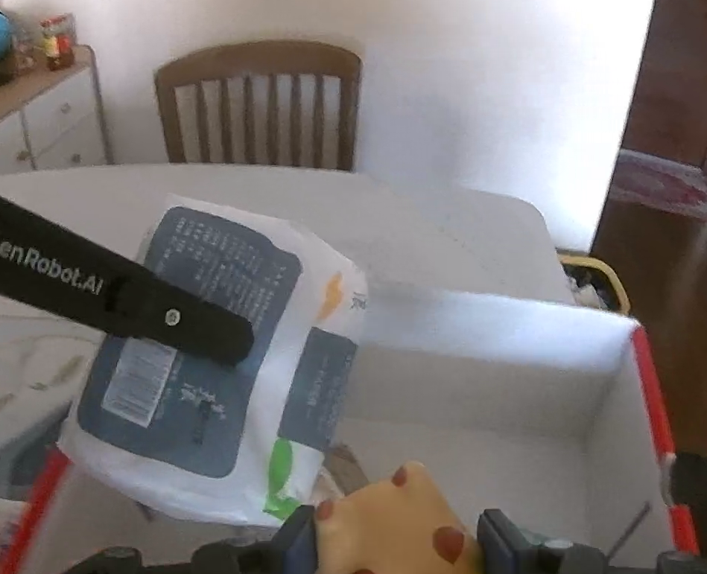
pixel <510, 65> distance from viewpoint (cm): 115.2
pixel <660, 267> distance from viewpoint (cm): 187.9
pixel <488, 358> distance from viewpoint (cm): 31.1
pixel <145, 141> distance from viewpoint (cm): 126.6
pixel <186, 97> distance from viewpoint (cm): 116.3
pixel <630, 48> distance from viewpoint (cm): 106.8
